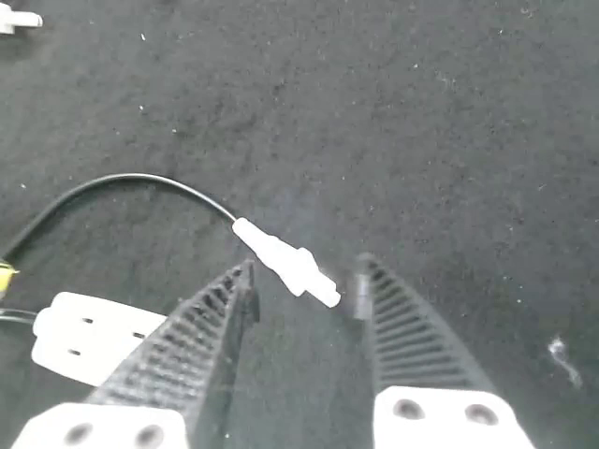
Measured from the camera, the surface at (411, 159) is 193mm away.
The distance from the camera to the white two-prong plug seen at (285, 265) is 180mm.
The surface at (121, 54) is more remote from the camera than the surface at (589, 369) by 70mm.
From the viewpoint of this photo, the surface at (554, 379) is 157mm away.
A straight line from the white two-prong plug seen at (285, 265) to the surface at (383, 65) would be 111mm long.
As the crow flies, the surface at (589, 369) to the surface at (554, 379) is 14mm.
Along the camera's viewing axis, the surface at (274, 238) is 186mm out.
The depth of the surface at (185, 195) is 196mm.
